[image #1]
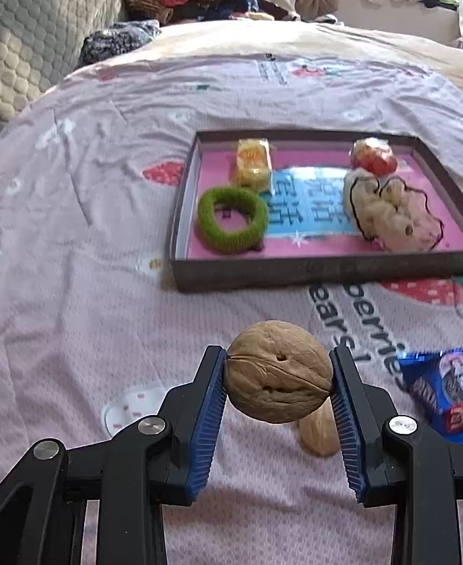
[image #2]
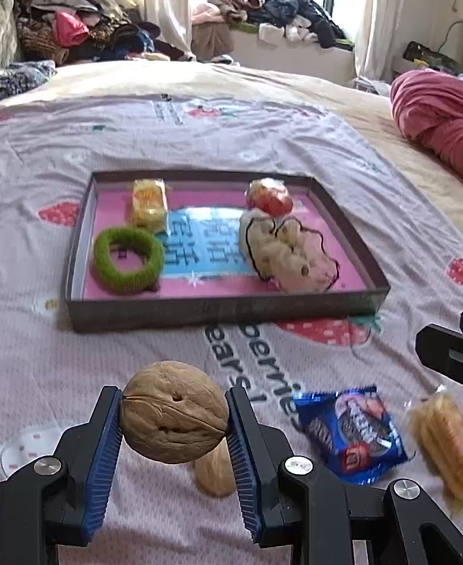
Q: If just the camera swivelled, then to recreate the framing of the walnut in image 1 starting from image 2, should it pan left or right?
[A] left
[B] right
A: A
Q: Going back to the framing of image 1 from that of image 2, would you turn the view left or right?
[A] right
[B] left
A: B
